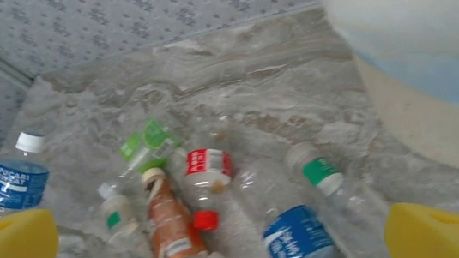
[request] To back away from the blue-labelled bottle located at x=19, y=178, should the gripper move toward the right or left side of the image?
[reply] Right.
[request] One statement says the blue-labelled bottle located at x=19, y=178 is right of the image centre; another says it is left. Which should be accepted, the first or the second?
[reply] The second.
